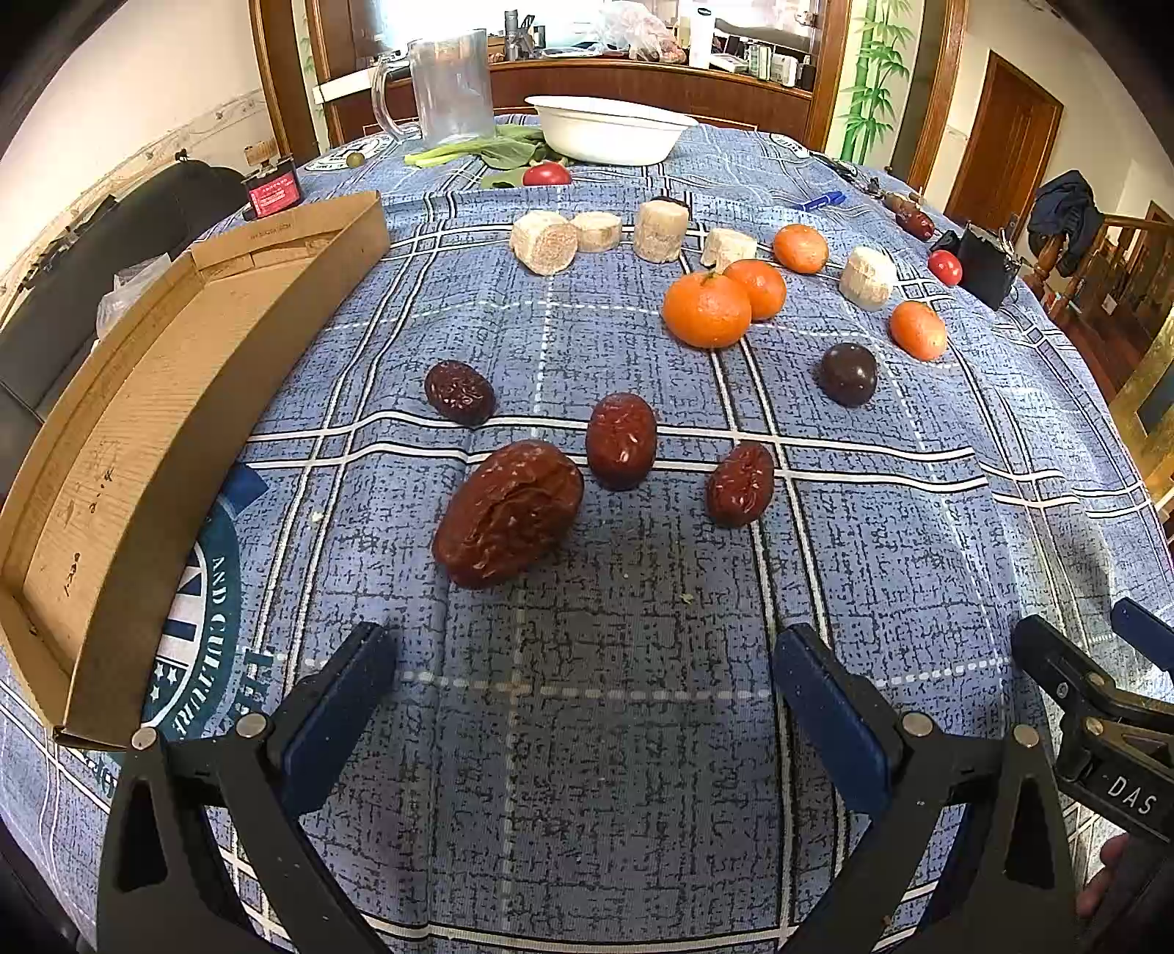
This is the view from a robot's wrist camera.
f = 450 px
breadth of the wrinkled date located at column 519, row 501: 0.027 meters
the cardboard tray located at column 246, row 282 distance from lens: 0.229 meters
